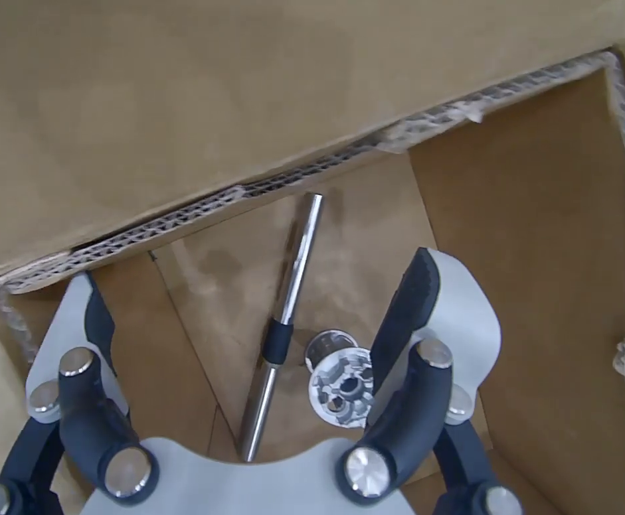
[request] The spot at (23, 485) is how far from the camera? Measure in cm. Format: JSON
[reply] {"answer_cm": 6.2}
[request] What's the distance to the toothed pulley at pixel (339, 383) from the camera position? Measure in cm. Format: JSON
[reply] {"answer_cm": 23.5}
[request] how far away is the spot at (263, 367) from the camera in this shot
Measure in cm. Format: JSON
[reply] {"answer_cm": 26.1}
[request] In terms of distance from the camera, does the spot at (72, 340) exceed the metal rod at pixel (297, 273)? Format: JSON
[reply] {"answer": false}
[request] Which one is farther, camera-wise: the spot at (475, 472) or the spot at (214, 422)? Format: JSON
[reply] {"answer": "spot at (214, 422)"}
